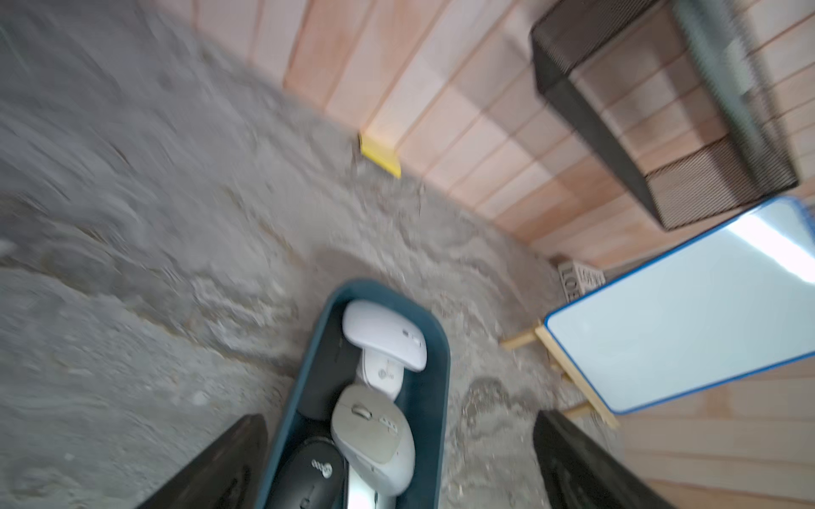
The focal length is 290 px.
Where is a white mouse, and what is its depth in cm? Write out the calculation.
Position in the image: (377, 329)
Opposite edges: (343, 314), (426, 350)
Span in the image = √((426 − 343)² + (350 − 314)²) = 90 px
True span ≈ 10.4 cm
Distance = focal length × true span ÷ span in the image = 290 × 10.4 ÷ 90 = 33.5 cm
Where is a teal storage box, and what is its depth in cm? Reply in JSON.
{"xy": [422, 396], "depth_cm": 33.8}
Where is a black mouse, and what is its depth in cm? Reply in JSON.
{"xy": [307, 486], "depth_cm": 24.3}
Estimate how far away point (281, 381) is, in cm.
28.6
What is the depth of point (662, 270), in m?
0.375
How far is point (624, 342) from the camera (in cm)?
42.2
